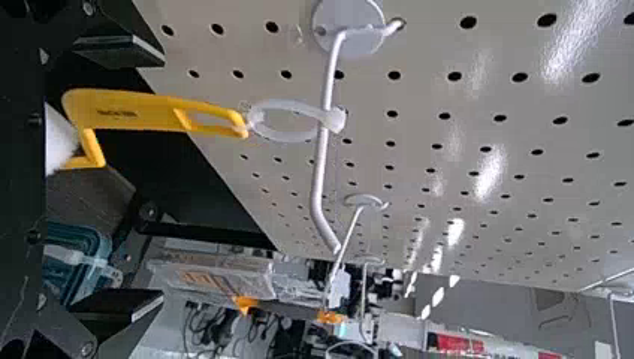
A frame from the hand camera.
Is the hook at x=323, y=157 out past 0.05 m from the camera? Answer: yes
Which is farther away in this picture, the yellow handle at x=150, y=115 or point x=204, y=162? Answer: point x=204, y=162
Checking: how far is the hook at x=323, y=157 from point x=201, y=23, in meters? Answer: 0.101 m
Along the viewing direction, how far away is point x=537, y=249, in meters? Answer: 0.314 m
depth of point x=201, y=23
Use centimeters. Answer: 15.9 cm
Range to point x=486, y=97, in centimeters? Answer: 16.5 cm
